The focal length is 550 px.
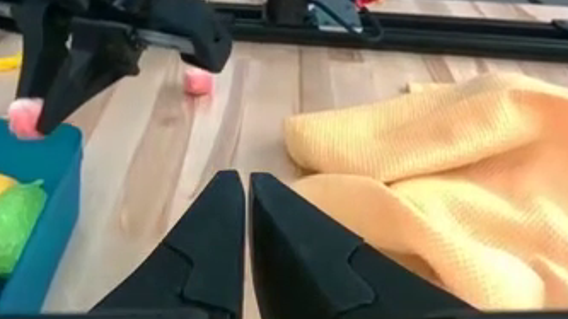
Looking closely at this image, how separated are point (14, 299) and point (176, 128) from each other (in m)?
0.245

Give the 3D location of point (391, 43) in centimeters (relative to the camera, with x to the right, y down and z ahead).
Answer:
(12.2, -13.5, 65.7)

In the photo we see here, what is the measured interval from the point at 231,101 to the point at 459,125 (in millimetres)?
211

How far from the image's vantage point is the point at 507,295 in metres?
0.353

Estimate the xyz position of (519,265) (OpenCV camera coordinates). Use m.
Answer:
(0.145, 0.064, 0.378)

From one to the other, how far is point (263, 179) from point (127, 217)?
319 mm

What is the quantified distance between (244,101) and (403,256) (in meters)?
0.238

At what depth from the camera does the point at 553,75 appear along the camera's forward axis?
63.4cm

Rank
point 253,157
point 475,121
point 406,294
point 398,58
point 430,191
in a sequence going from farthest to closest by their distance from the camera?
point 398,58 → point 253,157 → point 475,121 → point 430,191 → point 406,294

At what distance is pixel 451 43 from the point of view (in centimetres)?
65.8

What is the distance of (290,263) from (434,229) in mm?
285

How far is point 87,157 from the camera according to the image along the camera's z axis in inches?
17.76

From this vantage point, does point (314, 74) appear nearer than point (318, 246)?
No

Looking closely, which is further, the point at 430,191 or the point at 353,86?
the point at 353,86

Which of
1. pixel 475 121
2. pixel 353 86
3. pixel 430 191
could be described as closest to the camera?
pixel 430 191

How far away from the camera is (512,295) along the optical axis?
0.355 meters

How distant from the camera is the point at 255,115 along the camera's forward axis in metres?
0.526

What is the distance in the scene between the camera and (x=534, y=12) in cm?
75.8

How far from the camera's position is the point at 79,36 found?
0.318 meters

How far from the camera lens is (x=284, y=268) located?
0.268 ft

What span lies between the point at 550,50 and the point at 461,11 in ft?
0.455

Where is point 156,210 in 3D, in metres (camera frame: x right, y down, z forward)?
(-0.095, 0.038, 0.410)
